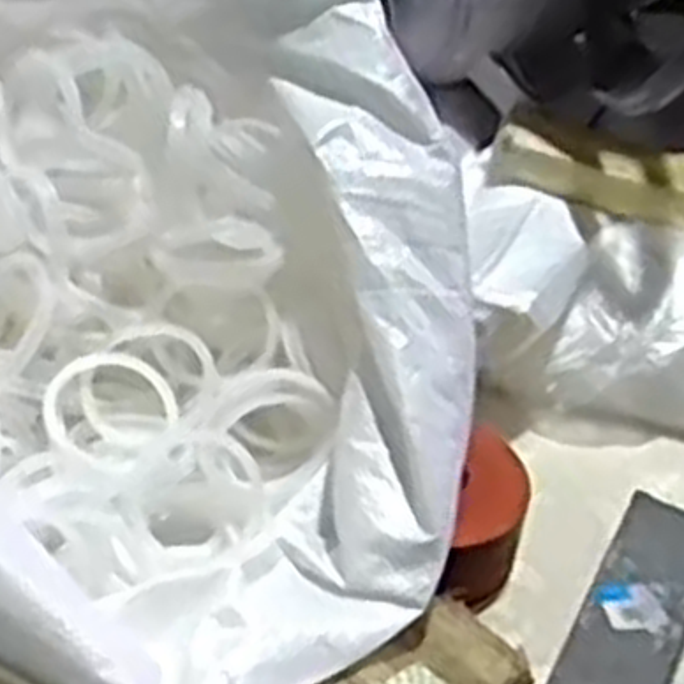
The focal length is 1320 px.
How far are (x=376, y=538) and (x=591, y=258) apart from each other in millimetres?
288

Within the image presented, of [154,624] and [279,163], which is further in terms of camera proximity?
[279,163]

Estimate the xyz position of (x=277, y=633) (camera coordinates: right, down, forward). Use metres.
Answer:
(-0.027, 0.119, 0.555)

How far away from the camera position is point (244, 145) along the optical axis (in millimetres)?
661

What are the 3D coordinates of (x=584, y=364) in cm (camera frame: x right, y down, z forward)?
(13.6, 1.2, 76.2)

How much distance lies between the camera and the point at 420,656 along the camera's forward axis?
590 mm

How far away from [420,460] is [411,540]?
35 mm

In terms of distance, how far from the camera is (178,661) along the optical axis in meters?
0.54

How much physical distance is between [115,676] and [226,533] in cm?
13.1

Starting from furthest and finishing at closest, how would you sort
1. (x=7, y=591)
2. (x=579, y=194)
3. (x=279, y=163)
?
(x=579, y=194), (x=279, y=163), (x=7, y=591)

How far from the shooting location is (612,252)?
0.81m

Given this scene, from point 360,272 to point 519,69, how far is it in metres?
0.33

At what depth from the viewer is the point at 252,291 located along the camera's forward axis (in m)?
0.66

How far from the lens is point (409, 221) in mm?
619

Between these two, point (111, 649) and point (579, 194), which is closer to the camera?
point (111, 649)

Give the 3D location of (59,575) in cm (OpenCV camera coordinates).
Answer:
(-11.1, 9.1, 52.4)

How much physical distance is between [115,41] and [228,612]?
0.952 feet

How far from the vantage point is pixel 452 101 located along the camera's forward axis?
88.2 centimetres

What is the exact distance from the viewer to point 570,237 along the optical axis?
799 millimetres

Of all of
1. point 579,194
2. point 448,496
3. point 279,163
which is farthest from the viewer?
point 579,194

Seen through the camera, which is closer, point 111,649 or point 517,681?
point 111,649

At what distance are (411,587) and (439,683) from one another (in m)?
0.04

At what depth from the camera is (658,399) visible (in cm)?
78.3
